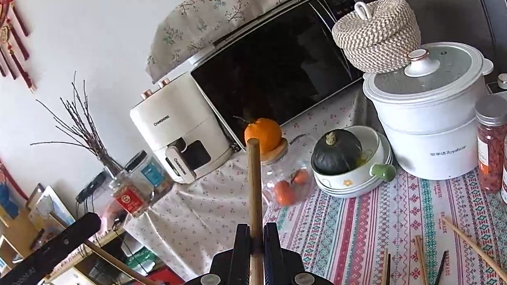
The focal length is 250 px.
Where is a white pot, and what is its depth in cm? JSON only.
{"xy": [425, 101], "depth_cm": 27.5}
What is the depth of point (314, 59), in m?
0.557
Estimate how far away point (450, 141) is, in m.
0.293
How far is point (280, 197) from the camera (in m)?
0.559
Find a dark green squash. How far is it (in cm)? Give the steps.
Location: (337, 151)
Edges: (312, 152), (361, 152)
Apparent size = 361 - 312 = 49 px
Actual size ~ 9.5 cm
Depth = focal length * actual size / apparent size = 250 * 9.5 / 49 = 48.5 cm
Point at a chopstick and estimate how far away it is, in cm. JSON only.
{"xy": [468, 241], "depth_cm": 25.0}
